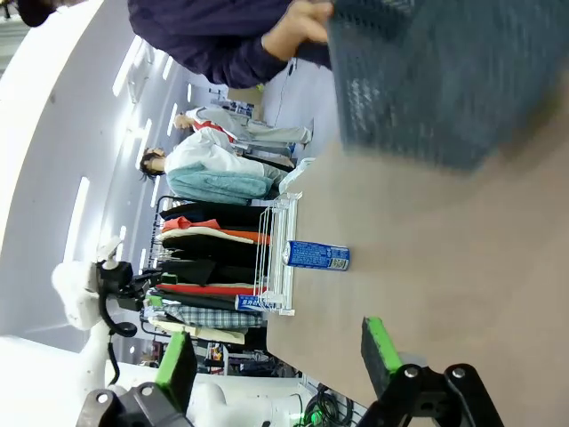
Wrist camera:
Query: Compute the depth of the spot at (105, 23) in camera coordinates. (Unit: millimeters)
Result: 2931 millimeters from the camera.
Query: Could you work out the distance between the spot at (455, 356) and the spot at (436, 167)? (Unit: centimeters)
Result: Roughly 26.7 centimeters.
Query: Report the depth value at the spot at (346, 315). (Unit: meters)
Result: The depth is 0.641 meters.
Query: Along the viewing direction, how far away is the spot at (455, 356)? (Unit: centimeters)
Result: It's about 33.9 centimeters away.
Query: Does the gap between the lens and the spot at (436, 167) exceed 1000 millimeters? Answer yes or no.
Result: no
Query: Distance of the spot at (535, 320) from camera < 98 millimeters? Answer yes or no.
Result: no
